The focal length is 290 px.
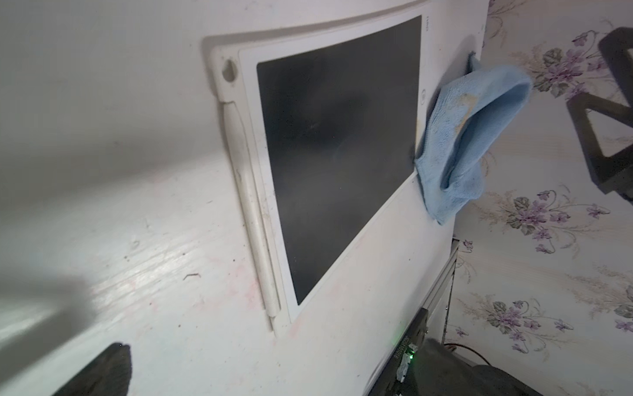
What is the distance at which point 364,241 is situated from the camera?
274 millimetres

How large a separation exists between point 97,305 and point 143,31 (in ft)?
0.30

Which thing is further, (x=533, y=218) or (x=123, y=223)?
(x=533, y=218)

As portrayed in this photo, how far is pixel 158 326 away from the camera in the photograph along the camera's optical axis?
116 millimetres

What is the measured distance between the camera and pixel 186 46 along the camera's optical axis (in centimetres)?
10.2

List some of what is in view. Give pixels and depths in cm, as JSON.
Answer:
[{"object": "white-framed drawing tablet", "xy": [336, 148], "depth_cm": 20.3}, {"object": "crumpled blue cloth", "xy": [467, 131], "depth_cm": 44.1}]

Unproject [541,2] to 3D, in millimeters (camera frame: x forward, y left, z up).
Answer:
(508, -348, 288)

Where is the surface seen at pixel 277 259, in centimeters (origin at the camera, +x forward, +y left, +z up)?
(17.3, 2.4, -3.4)

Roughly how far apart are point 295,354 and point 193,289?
0.384ft

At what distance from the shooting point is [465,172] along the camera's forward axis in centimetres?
46.0

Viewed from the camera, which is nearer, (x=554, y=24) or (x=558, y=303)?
(x=554, y=24)

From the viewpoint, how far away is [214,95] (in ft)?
0.38

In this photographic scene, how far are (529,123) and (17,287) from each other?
68.4cm

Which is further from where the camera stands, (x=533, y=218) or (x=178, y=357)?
(x=533, y=218)

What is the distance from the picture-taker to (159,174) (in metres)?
0.10

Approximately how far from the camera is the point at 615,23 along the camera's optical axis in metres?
0.48

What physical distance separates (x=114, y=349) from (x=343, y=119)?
171mm

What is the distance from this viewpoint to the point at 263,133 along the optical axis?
0.14m
